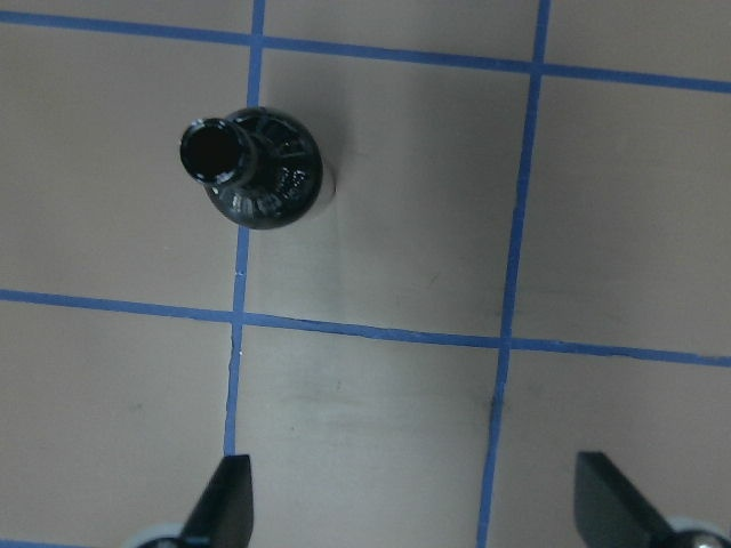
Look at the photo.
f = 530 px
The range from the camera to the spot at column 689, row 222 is 18 in.
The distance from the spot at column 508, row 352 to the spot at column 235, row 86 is 13 in.
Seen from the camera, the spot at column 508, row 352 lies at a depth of 19 in.
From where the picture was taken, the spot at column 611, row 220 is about 18 in away.
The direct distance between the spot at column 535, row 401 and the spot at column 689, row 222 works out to 8 in.
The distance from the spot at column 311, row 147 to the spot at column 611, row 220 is 12 in.
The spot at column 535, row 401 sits 19 in from the camera.
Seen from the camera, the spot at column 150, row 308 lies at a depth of 19 in.
